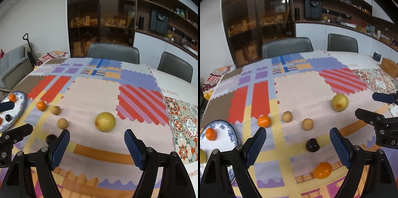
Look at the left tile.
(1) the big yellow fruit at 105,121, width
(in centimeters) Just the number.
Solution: 4.7
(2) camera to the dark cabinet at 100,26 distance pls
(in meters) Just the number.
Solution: 0.832
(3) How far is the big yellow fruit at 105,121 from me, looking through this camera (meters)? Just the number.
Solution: 0.198
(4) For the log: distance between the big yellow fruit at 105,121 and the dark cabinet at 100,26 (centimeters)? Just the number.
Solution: 117.1
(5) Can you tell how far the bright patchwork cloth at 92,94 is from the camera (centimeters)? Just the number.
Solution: 32.2
